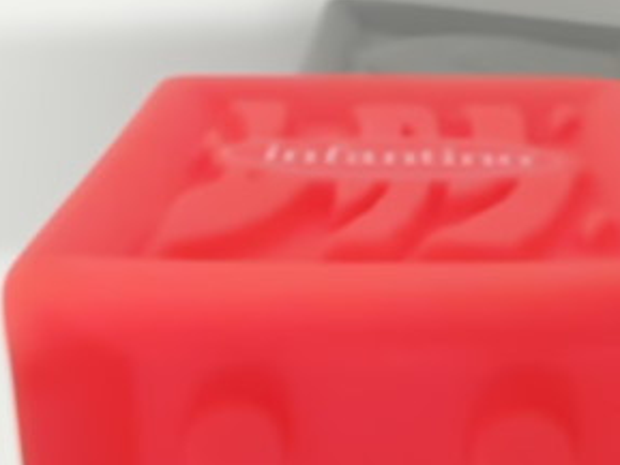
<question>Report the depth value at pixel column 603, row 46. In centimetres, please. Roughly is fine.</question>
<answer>roughly 17 centimetres</answer>
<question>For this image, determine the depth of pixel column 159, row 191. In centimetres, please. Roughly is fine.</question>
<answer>roughly 10 centimetres</answer>
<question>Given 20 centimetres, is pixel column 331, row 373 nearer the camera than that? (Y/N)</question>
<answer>Y</answer>
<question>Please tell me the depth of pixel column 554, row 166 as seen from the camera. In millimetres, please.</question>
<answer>roughly 98 millimetres</answer>
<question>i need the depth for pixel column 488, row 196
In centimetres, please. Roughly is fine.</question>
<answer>roughly 9 centimetres</answer>
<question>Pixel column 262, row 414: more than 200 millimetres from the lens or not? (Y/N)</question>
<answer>N</answer>
